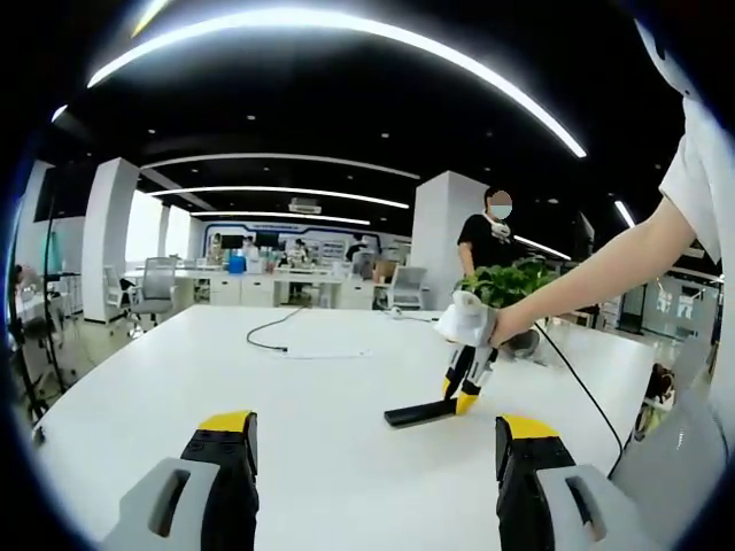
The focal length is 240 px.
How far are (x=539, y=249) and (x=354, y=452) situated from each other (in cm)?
542.6

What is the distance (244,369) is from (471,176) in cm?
367.6

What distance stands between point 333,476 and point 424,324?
855mm

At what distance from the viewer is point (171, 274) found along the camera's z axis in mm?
1828

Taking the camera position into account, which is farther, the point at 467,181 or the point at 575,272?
the point at 467,181

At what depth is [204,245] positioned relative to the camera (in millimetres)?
4369

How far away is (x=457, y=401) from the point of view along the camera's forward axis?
37.1 centimetres

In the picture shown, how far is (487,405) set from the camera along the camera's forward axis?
40.0cm

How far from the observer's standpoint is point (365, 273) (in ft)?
11.220

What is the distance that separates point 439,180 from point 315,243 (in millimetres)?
2707

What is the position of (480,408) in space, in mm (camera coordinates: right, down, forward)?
(189, 208, 395)

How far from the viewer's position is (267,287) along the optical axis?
97.19 inches

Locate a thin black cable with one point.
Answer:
[284,349]

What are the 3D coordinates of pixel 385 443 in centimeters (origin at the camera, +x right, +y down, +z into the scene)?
(0.7, 20.5, 29.6)

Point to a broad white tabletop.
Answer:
(322,402)

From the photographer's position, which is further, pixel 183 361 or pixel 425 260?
pixel 425 260

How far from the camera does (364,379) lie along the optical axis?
1.621ft

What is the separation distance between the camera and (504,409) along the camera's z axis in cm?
38.4

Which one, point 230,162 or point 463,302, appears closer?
point 463,302
